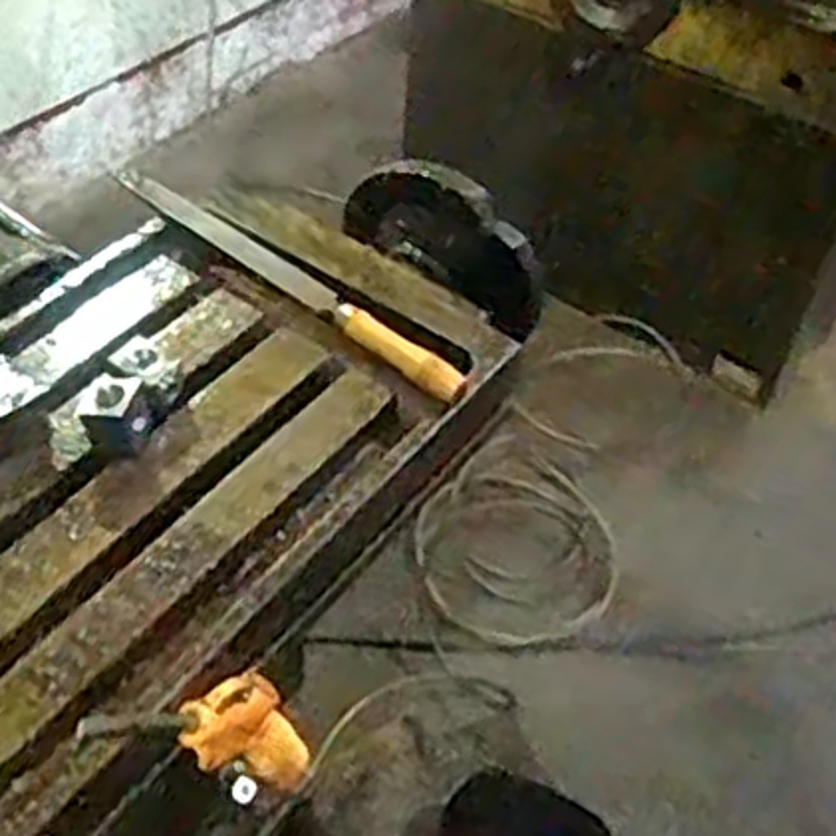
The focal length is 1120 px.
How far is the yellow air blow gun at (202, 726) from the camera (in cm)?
51.6
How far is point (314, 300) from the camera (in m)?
0.665
